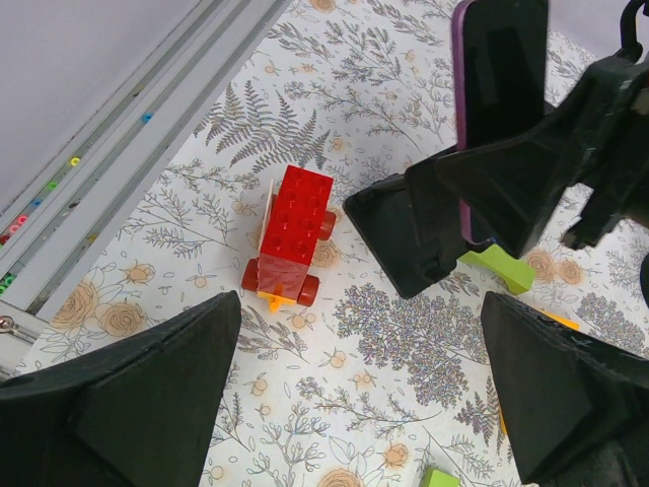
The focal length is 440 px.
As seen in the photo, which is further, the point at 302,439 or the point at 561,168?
the point at 302,439

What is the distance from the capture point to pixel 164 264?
14.86 inches

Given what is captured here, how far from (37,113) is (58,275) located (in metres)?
0.14

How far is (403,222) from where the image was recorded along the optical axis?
0.43m

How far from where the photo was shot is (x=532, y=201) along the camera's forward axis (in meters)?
0.21

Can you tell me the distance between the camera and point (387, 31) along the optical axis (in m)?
0.52

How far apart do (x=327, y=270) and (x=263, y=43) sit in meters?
0.26

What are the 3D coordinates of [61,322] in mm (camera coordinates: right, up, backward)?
(-198, -60, -348)

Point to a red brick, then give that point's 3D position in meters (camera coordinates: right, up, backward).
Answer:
(289,228), at (-0.021, 0.009, -0.274)

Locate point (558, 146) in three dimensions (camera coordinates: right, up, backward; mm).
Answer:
(104, 43, -185)

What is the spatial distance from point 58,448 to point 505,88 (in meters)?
0.25

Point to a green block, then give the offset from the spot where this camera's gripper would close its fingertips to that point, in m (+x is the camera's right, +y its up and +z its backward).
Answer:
[497,269], offset (0.157, -0.005, -0.264)

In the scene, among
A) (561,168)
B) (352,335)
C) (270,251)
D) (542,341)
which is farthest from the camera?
(352,335)

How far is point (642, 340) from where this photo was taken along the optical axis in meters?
0.45

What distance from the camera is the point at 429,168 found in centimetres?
31.5

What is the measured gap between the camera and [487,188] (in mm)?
232

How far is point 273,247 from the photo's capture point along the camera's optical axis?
0.27m

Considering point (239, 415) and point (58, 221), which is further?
point (58, 221)

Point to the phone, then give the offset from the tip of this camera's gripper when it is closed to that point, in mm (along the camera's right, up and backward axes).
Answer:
(497,71), offset (83, 115, -83)

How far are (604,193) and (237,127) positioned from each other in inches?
13.25
